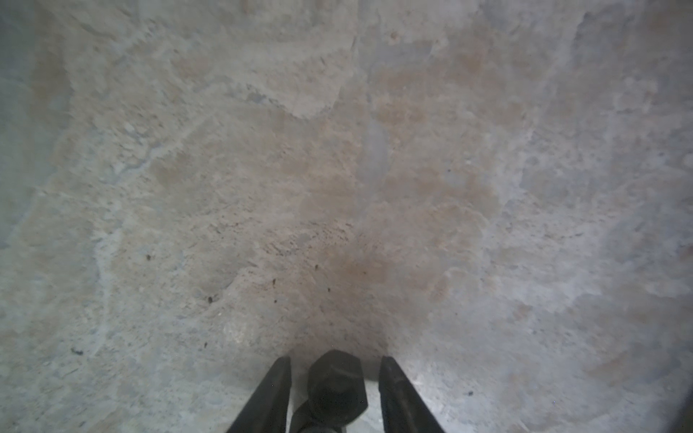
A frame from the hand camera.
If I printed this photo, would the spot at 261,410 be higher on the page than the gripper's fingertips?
no
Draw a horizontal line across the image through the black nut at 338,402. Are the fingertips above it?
yes
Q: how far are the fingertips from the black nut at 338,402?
0.011 metres
